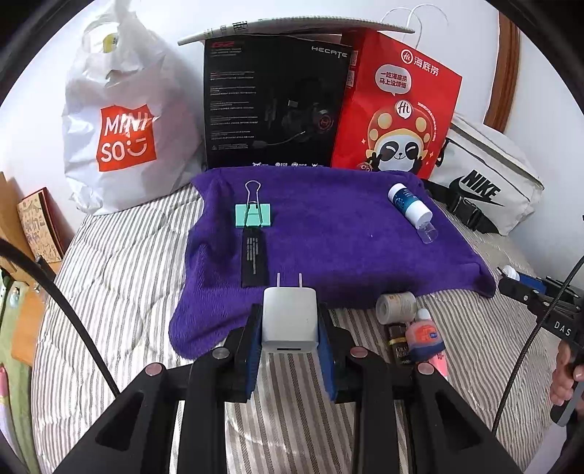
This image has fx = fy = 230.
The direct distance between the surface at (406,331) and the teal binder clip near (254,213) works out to 21 cm.
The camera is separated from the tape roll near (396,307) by 18 cm.
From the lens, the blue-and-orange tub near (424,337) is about 16 cm away.
